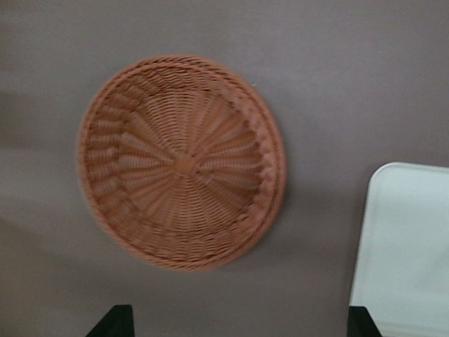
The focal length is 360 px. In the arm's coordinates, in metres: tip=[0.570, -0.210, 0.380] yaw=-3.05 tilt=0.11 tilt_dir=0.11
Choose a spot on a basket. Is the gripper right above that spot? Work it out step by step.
Basket: at (181, 153)
Spot straight below the gripper: (290, 186)
Offset right in the image ~ -0.157 m
Offset up in the image ~ 0.050 m
Image right, in the arm's axes = (cos(yaw), sin(yaw)) = (cos(-3.05), sin(-3.05)) = (-0.996, -0.091)
Image up, in the arm's axes = (-sin(yaw), cos(yaw)) = (0.091, -0.996)
Move = offset right * image right + offset up * image up = -0.157 * (-0.996, -0.091) + 0.050 * (0.091, -0.996) = (0.161, -0.036) m
Goal = tip + move = (0.570, -0.210) + (0.161, -0.036) = (0.731, -0.246) m
Distance to move = sqrt(0.161**2 + (-0.036)**2) = 0.165 m
Lined up (within 0.02 m)? 0.165 >= 0.02, so no
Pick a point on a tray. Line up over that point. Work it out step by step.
Tray: at (427, 212)
Spot straight below the gripper: (290, 186)
Offset right in the image ~ 0.197 m
Offset up in the image ~ -0.036 m
Image right, in the arm's axes = (cos(yaw), sin(yaw)) = (cos(-3.05), sin(-3.05)) = (-0.996, -0.091)
Image up, in the arm's axes = (-sin(yaw), cos(yaw)) = (0.091, -0.996)
Move = offset right * image right + offset up * image up = 0.197 * (-0.996, -0.091) + (-0.036) * (0.091, -0.996) = (-0.199, 0.018) m
Goal = tip + move = (0.570, -0.210) + (-0.199, 0.018) = (0.371, -0.192) m
Distance to move = sqrt((-0.199)**2 + 0.018**2) = 0.200 m
Lined up already (within 0.02 m)? 0.200 >= 0.02, so no
